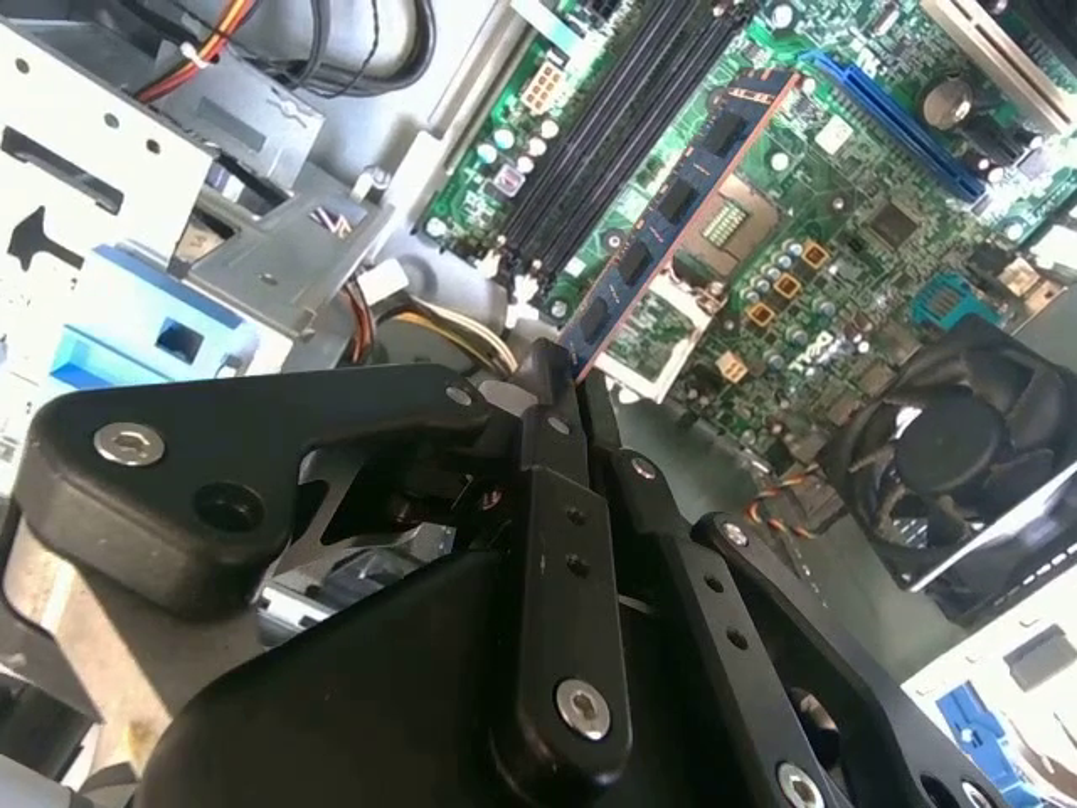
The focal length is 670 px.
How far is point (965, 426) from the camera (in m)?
0.26
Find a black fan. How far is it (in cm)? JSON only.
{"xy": [960, 457], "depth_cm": 25.3}
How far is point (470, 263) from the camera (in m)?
0.32
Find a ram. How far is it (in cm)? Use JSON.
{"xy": [673, 209], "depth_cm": 14.7}
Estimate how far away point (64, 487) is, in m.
0.06
